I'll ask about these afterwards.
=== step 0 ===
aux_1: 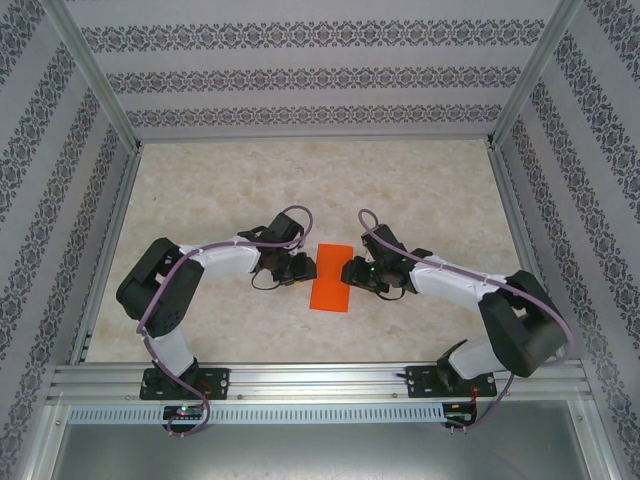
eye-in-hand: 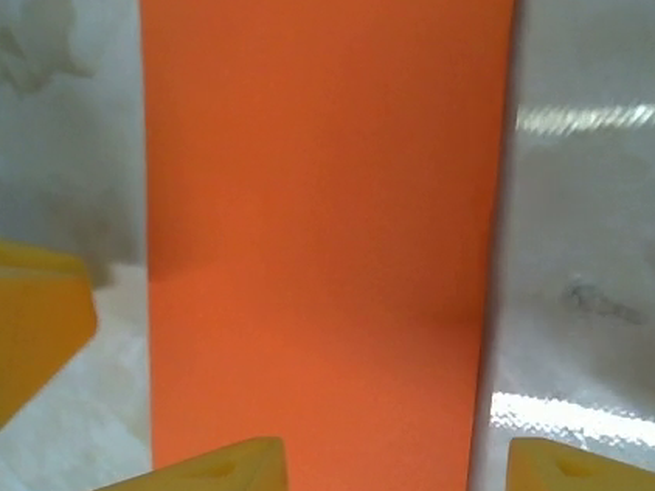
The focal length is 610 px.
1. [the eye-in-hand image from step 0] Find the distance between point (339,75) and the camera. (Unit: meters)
0.125
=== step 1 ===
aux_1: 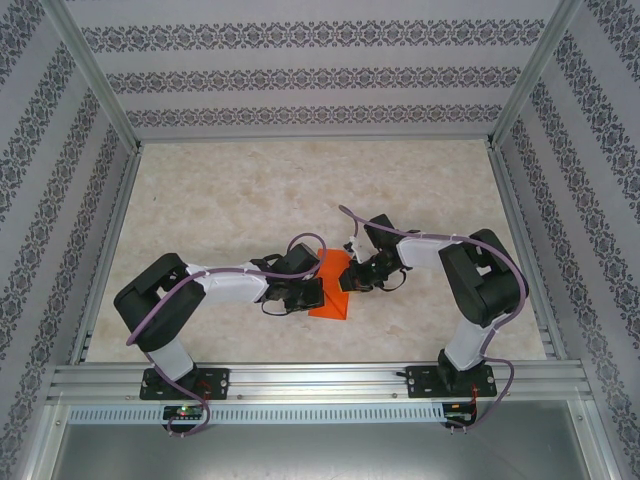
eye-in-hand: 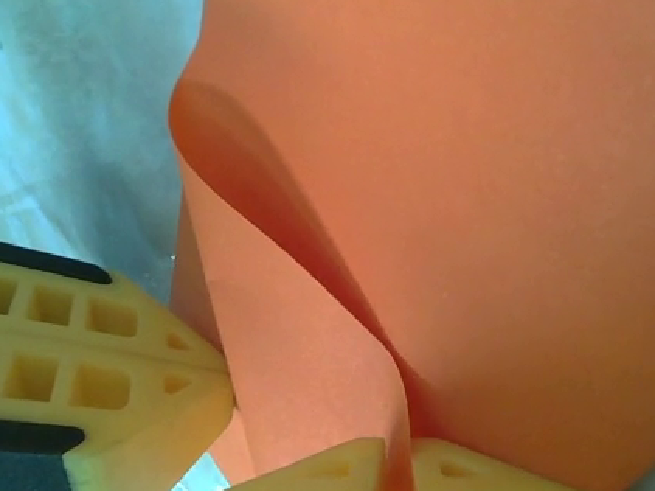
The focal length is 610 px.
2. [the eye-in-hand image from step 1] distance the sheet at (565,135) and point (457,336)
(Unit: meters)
0.032
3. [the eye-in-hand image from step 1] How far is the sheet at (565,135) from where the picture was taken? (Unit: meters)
0.062
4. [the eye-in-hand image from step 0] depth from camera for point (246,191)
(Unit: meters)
0.146
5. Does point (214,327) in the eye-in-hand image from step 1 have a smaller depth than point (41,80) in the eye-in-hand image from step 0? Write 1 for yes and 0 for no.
1
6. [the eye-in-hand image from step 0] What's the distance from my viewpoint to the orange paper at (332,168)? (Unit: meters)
0.131
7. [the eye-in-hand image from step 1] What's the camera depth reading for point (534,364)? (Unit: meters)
0.073
